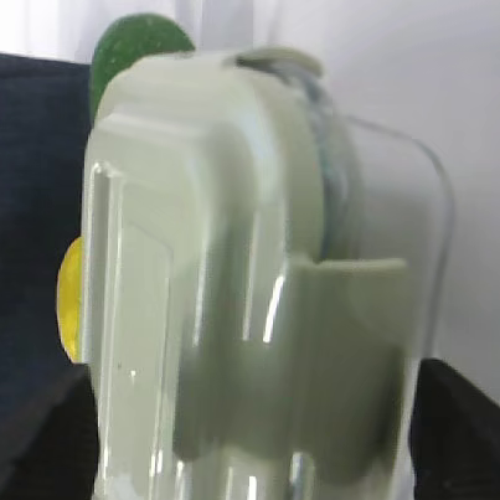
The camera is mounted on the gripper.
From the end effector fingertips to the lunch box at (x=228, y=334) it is 1 in.
